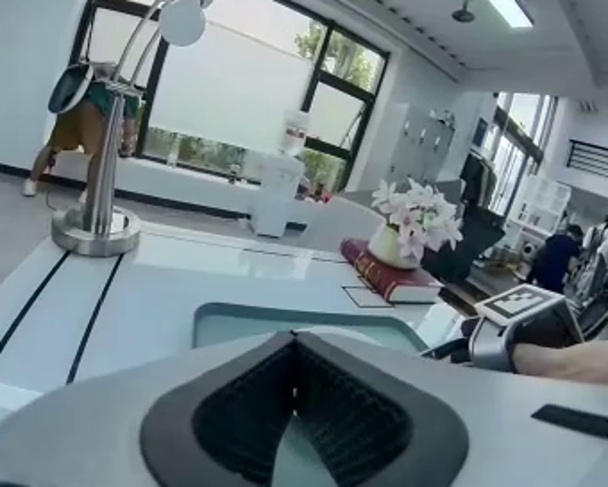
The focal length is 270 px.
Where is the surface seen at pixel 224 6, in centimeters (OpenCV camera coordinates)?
(-83.5, -248.7, 212.0)

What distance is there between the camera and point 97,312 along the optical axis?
26.8 cm

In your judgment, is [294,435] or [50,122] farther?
[50,122]

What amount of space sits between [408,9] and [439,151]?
1.759 meters

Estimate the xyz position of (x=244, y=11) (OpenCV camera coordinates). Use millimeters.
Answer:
(-635, -2480, 2220)

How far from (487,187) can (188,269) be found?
4.643 meters

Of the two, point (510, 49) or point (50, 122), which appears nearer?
point (50, 122)

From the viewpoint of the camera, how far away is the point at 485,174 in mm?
3645

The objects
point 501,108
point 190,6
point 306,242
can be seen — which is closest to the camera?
point 190,6

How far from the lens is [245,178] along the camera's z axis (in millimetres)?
3085

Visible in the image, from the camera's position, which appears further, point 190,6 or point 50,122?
point 50,122

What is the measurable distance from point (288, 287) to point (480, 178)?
4.270 meters

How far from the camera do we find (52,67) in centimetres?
151.7

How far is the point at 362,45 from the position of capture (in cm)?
284.7

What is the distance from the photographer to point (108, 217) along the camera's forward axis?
377mm

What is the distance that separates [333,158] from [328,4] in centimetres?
190.2

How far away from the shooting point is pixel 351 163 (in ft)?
11.697

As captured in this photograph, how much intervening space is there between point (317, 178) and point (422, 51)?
7.208 feet

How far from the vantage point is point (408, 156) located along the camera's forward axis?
298.4 cm

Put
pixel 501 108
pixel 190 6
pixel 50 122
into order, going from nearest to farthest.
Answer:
pixel 190 6
pixel 50 122
pixel 501 108

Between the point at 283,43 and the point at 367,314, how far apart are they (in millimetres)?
3155

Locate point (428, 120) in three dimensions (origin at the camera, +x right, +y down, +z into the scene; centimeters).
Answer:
(150.0, -141.4, 284.2)

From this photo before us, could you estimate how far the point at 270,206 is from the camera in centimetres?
268.7
